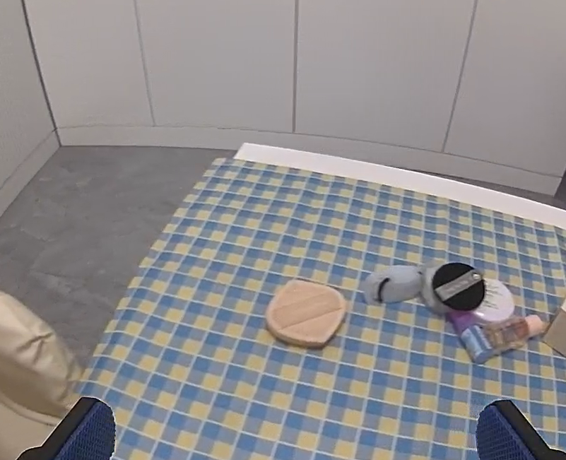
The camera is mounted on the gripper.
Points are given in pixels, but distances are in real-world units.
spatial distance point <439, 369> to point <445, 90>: 101.8 centimeters.
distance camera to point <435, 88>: 114.8 centimeters.
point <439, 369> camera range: 34.0 centimeters.
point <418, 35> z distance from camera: 105.4 centimeters.
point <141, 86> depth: 129.7 centimeters.
